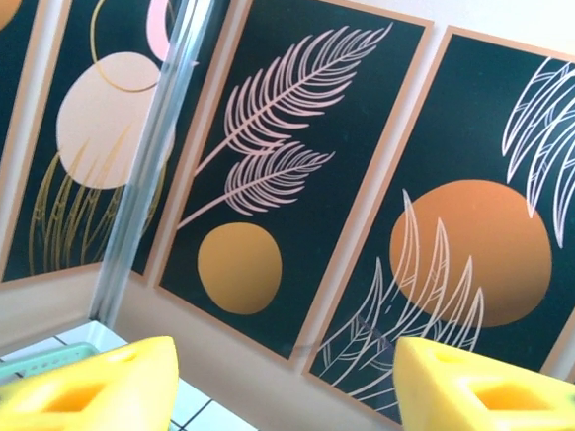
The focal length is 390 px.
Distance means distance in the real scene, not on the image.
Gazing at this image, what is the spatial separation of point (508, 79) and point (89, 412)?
66.3 centimetres

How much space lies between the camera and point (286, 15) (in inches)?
26.71

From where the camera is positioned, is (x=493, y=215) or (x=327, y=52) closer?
(x=493, y=215)

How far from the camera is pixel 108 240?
79.0 centimetres

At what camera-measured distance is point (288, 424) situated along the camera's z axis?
72.1 centimetres

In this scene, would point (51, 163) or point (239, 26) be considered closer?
point (51, 163)

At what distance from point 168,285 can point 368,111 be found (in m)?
0.515

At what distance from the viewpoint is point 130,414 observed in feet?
0.226

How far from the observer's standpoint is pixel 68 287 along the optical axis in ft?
2.435

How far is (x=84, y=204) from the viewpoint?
0.694m

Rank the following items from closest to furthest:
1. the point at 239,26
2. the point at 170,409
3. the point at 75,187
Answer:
the point at 170,409 → the point at 75,187 → the point at 239,26

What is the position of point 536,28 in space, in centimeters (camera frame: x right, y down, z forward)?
(35.5, -26.6, 55.6)

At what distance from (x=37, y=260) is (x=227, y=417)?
0.424 meters

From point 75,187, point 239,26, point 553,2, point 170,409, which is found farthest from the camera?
point 239,26

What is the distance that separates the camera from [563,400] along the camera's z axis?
0.064 metres

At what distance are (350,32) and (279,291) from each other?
463 millimetres

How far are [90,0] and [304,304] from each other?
58.5 centimetres

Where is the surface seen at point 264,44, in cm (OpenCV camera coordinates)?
(-4.2, -30.5, 69.5)

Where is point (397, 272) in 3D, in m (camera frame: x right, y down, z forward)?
(0.180, 0.093, 0.643)

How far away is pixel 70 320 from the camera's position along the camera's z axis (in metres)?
0.773

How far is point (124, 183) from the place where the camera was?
0.766m

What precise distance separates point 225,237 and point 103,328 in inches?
12.48
